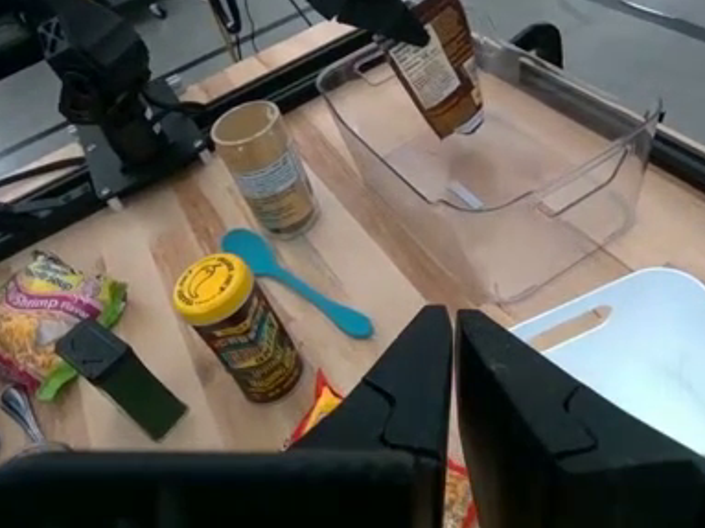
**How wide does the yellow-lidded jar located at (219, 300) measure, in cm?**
4.4

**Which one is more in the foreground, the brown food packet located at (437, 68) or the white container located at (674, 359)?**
white container

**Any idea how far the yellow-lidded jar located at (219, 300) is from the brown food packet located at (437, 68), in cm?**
27.3

